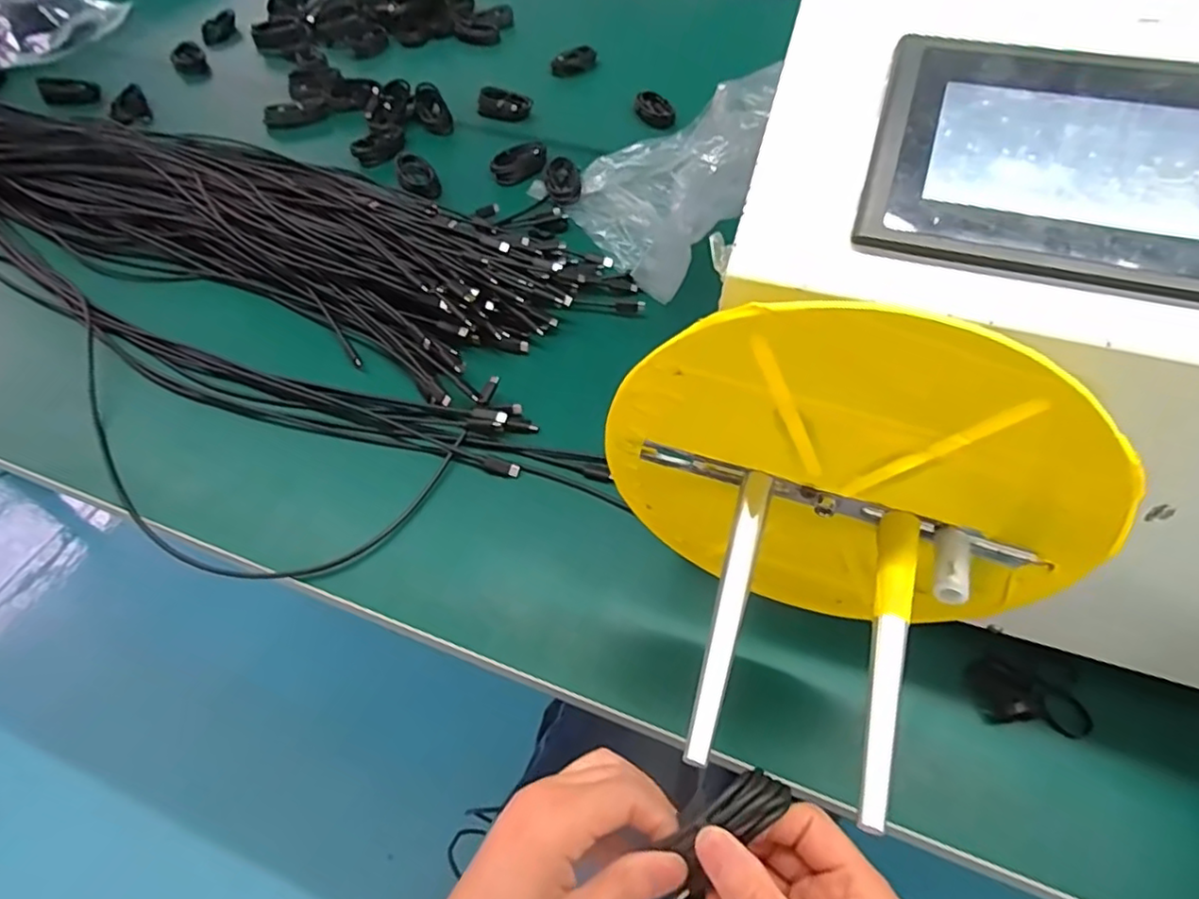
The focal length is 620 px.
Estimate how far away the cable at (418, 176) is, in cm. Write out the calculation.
Endpoints: (395, 165), (442, 188)
Physical span: about 6.1 cm
Apparent span = sqrt((442 - 395)^2 + (188 - 165)^2) = 52 px
Distance = focal length * physical span / apparent span = 620 * 6.1 / 52 = 72.7 cm
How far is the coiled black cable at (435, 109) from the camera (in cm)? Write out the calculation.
Endpoints: (418, 84), (447, 135)
Physical span: about 7.6 cm
Apparent span = sqrt((447 - 418)^2 + (135 - 84)^2) = 59 px
Distance = focal length * physical span / apparent span = 620 * 7.6 / 59 = 79.9 cm
